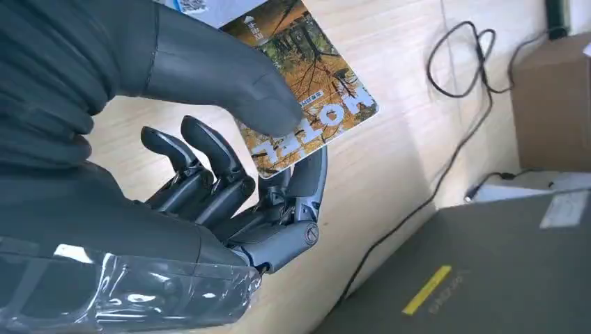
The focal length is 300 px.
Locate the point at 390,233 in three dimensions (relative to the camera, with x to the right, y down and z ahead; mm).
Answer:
(130, 88, 414)

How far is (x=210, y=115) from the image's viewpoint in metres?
0.265

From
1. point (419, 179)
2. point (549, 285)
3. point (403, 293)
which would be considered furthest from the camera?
point (419, 179)

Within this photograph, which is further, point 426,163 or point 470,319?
point 426,163

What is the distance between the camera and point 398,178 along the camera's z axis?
0.424m

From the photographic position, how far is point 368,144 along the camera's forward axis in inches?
15.04

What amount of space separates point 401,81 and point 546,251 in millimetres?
252

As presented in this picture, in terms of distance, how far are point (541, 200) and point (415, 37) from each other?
0.256 meters

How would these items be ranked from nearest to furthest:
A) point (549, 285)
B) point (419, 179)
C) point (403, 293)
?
1. point (549, 285)
2. point (403, 293)
3. point (419, 179)

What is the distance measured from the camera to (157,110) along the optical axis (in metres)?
0.242

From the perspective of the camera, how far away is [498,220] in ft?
1.119

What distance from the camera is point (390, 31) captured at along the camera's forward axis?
0.384m

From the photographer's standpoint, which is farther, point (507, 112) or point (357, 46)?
point (507, 112)

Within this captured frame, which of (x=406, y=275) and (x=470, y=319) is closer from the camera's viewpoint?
(x=470, y=319)

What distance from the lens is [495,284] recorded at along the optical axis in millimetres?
250

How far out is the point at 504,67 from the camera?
0.574m

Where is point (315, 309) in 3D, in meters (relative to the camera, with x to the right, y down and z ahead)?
(0.023, 0.169, 0.362)

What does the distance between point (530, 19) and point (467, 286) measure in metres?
0.636

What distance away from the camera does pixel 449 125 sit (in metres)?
0.485

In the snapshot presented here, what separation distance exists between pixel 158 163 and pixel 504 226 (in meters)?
0.353

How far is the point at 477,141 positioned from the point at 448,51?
0.592 ft

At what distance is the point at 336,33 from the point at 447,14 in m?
0.231

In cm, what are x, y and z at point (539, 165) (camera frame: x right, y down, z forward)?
(51.2, -0.8, 62.9)
